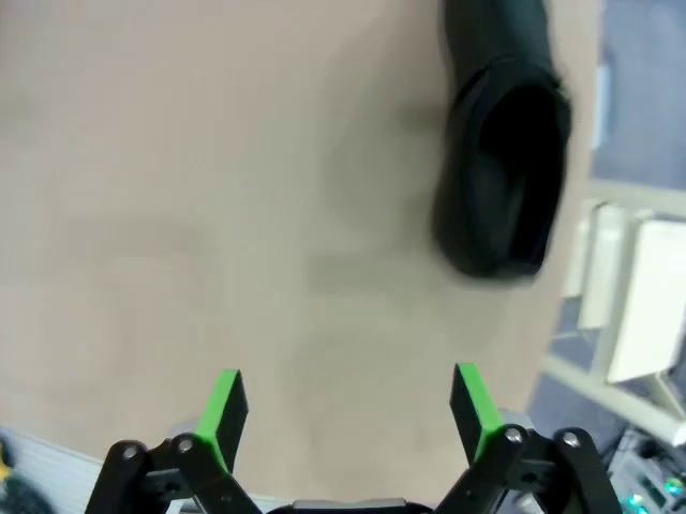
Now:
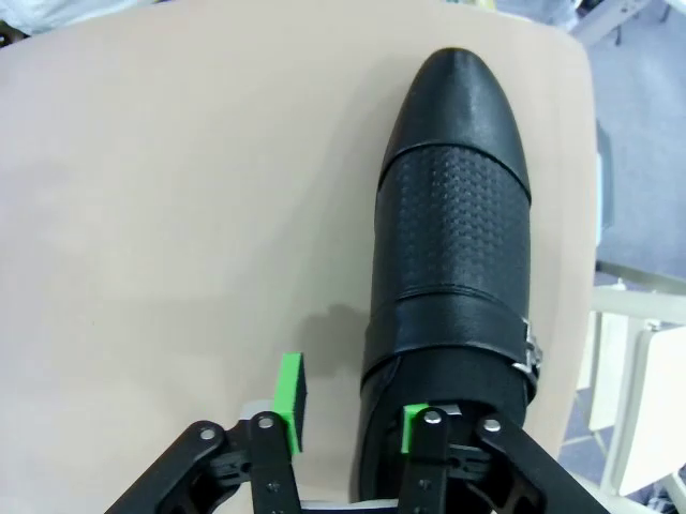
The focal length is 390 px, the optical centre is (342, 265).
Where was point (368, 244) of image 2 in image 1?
[431, 38]
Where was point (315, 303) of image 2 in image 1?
[389, 75]
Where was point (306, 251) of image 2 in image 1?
[384, 36]
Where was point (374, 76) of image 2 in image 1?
out of view
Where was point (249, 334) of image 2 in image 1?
[333, 95]
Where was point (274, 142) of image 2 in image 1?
out of view
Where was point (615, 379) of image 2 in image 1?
[606, 280]
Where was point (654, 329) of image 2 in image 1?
[645, 219]
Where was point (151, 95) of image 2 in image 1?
out of view
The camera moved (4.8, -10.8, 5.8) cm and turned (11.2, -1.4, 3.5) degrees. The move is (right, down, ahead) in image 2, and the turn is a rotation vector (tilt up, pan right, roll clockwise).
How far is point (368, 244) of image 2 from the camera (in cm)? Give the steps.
In image 1: (431, 38)
Lens distortion: too large to triangulate
Depth ≈ 21.5 cm
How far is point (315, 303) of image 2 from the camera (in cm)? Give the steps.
In image 1: (389, 75)
Lens distortion: too large to triangulate
Depth ≈ 21.8 cm
